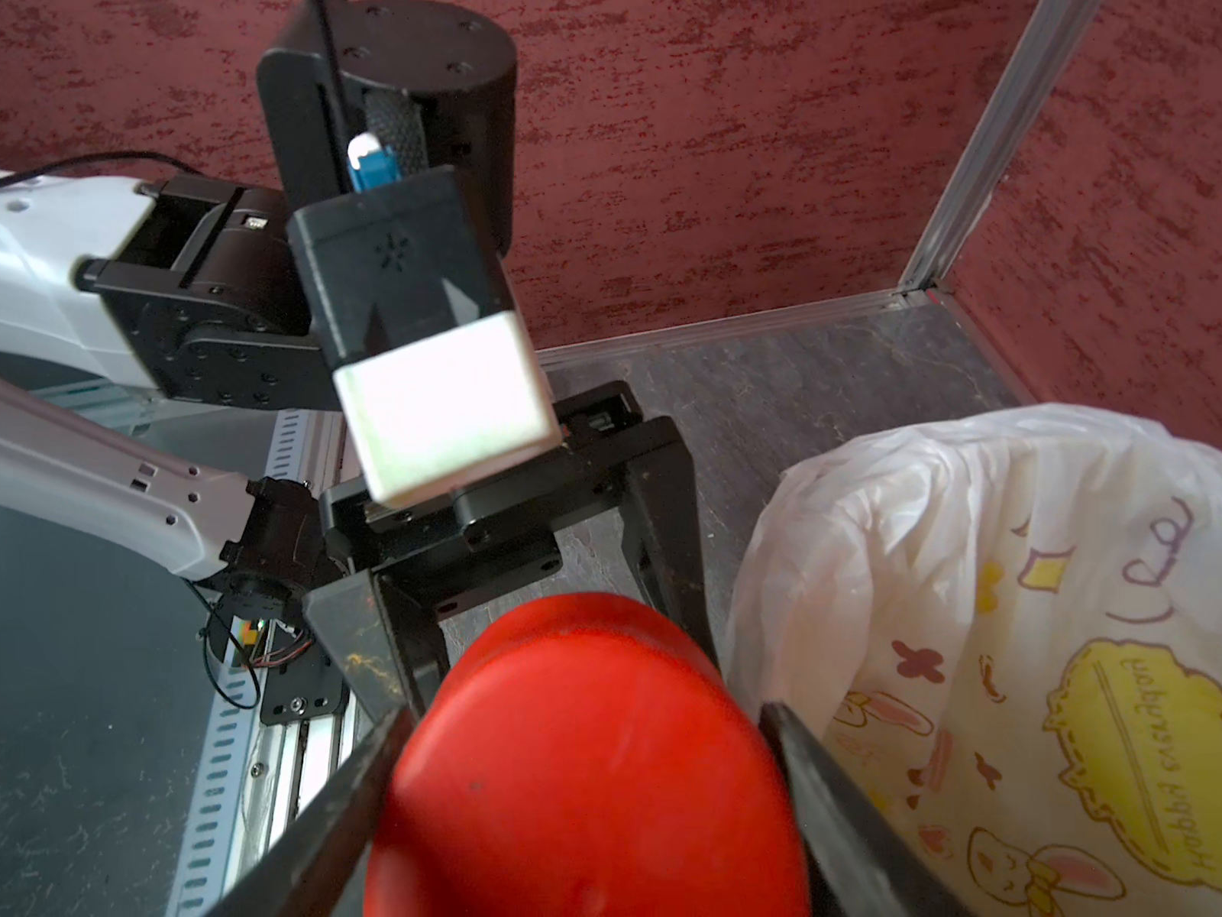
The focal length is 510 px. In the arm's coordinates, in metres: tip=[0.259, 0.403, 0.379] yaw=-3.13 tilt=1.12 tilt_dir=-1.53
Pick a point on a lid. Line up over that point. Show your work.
Lid: pixel (593, 776)
Going straight down, the gripper lands at: (581, 742)
Gap right in the picture ≈ 0.003 m
Gap up in the picture ≈ -0.008 m
Picture right, in the arm's axes = (cos(yaw), sin(yaw)) = (cos(-3.13), sin(-3.13)) = (-1.000, -0.012)
Picture up, in the arm's axes = (-sin(yaw), cos(yaw)) = (0.012, -1.000)
Move = gap right × picture right + gap up × picture up = 0.003 × (-1.000, -0.012) + (-0.008) × (0.012, -1.000) = (-0.003, 0.008) m
New position = tip + move = (0.259, 0.403) + (-0.003, 0.008) = (0.256, 0.411) m
Distance to move = √((-0.003)² + 0.008²) = 0.009 m
Lined up already (within 0.02 m)? 0.009 < 0.02, so yes
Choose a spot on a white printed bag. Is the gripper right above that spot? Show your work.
White printed bag: pixel (1044, 636)
Going straight down, the gripper lands at: (581, 742)
Gap right in the picture ≈ 0.194 m
Gap up in the picture ≈ 0.060 m
Picture right, in the arm's axes = (cos(yaw), sin(yaw)) = (cos(-3.13), sin(-3.13)) = (-1.000, -0.012)
Picture up, in the arm's axes = (-sin(yaw), cos(yaw)) = (0.012, -1.000)
Move = gap right × picture right + gap up × picture up = 0.194 × (-1.000, -0.012) + 0.060 × (0.012, -1.000) = (-0.193, -0.062) m
New position = tip + move = (0.259, 0.403) + (-0.193, -0.062) = (0.066, 0.341) m
Distance to move = √((-0.193)² + (-0.062)²) = 0.203 m
Lined up (within 0.02 m)? 0.203 ≥ 0.02, so no
